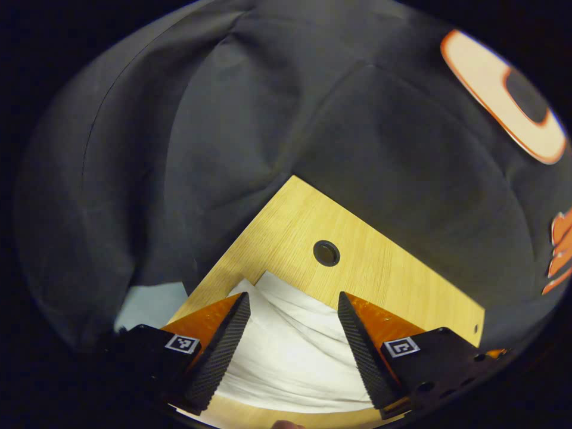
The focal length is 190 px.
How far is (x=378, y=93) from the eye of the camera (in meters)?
0.17

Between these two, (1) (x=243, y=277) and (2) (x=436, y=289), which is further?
(2) (x=436, y=289)

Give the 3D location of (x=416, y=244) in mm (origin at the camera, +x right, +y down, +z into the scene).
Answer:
(266, 69, 318)

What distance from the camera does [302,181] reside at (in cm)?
35.9

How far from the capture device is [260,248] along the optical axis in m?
0.27

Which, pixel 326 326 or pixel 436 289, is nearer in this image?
pixel 326 326

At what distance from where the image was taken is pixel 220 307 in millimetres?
111

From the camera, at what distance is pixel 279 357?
0.17 m

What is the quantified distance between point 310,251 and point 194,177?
0.772 ft

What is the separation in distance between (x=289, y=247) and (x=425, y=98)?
30.3 cm

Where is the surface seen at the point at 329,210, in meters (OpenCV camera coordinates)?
(0.080, -0.009, 0.343)

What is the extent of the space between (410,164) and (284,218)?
0.714 feet

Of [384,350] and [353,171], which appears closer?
[384,350]

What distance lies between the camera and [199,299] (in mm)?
202

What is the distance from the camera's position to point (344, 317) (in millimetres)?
114

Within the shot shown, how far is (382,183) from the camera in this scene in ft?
0.90

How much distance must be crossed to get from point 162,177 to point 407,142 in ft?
1.31

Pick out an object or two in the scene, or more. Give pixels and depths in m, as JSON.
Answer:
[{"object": "light wooden table", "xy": [392, 280], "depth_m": 0.300}, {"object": "white trousers", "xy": [294, 352], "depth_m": 0.182}]
